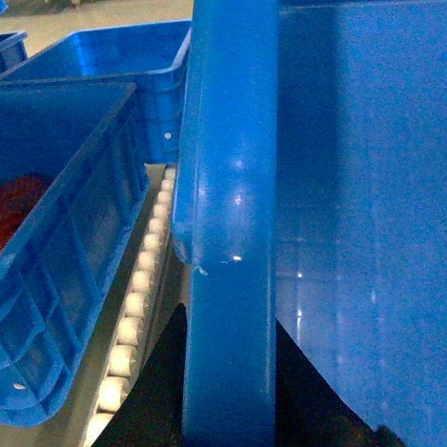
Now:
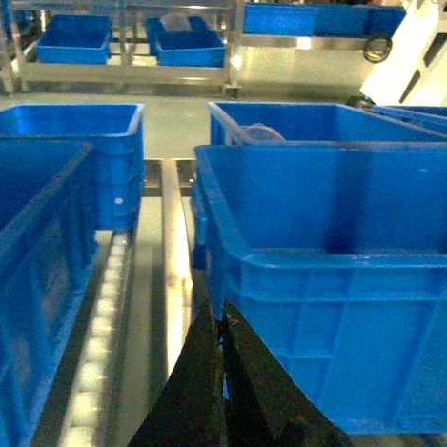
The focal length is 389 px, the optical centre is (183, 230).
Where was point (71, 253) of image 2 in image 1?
[117, 195]
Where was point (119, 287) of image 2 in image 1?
[165, 222]
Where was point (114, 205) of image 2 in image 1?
[164, 140]
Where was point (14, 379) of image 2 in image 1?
[64, 313]
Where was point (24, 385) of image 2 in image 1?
[75, 314]
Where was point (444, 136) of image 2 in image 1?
out of view
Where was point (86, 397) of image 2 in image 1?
[129, 322]
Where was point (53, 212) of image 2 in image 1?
[92, 167]
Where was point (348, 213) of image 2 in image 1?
hidden
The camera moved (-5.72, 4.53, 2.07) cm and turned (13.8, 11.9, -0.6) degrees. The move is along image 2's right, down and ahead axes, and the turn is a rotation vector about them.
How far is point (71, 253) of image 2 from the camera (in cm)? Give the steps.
Same point in image 1: (117, 195)
Lens distortion: small
Corrected for the turn = (117, 195) rotated by (-13.8, -11.9, 0.6) degrees = (28, 289)
Shift in x = 28 − 71 = -43 px
Pixels from centre = 28 − 183 = -155 px
Depth = (focal length × move right − pixels from centre × move ahead) ÷ shift = (389 × (-5.72) − (-155) × 2.07) ÷ (-43) = (-2225.08 − (-320.85)) ÷ (-43) = -1904.23 ÷ (-43) = 44.3 cm
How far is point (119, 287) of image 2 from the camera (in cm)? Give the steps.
Same point in image 1: (165, 222)
Lens distortion: small
Corrected for the turn = (165, 222) rotated by (-13.8, -11.9, 0.6) degrees = (80, 318)
Shift in x = 80 − 119 = -39 px
Pixels from centre = 80 − 183 = -103 px
Depth = (focal length × move right − pixels from centre × move ahead) ÷ shift = (389 × (-5.72) − (-103) × 2.07) ÷ (-39) = (-2225.08 − (-213.21)) ÷ (-39) = -2011.87 ÷ (-39) = 51.6 cm
